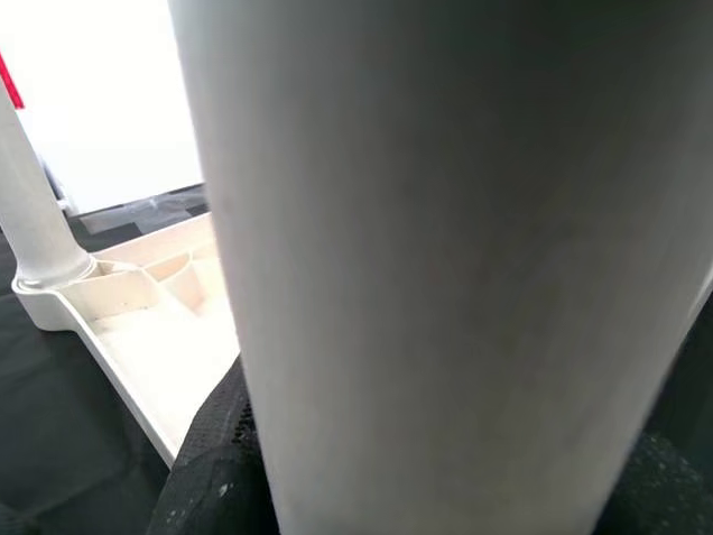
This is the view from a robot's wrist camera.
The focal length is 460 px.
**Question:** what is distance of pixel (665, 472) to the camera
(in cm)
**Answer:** Pixel (665, 472) sits about 6.2 cm away.

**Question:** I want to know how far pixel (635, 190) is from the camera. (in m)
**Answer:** It's about 0.040 m away.

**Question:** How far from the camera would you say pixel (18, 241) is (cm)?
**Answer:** The camera is 33.1 cm from pixel (18, 241).

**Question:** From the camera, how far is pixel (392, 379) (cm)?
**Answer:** Estimated at 5.0 cm.

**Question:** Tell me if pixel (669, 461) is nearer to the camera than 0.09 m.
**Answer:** yes

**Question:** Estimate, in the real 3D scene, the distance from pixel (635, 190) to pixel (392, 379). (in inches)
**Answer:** They're about 1.2 in apart.

